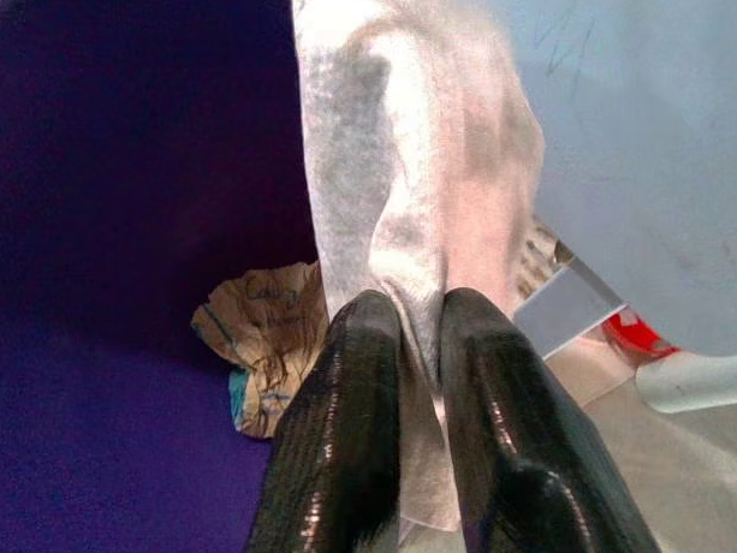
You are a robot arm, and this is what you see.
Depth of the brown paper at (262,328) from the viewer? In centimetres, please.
42.4 centimetres

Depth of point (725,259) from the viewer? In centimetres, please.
24.0 centimetres

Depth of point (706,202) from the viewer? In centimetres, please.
23.0 centimetres

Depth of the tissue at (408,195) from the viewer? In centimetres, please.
9.5 centimetres

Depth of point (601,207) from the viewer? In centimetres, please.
27.7 centimetres

